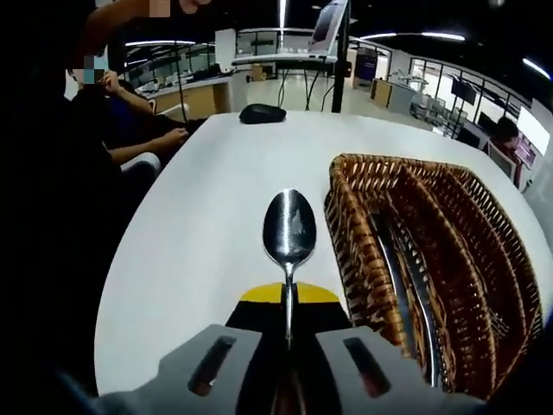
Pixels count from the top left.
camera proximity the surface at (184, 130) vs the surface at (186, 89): surface at (184, 130)
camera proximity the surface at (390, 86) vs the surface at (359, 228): surface at (359, 228)
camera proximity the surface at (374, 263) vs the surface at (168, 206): surface at (374, 263)
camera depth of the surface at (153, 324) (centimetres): 8.4
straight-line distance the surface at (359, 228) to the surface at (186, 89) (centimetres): 205.9
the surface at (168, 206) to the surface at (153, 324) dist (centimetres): 12.9
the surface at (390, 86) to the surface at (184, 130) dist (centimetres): 491.0
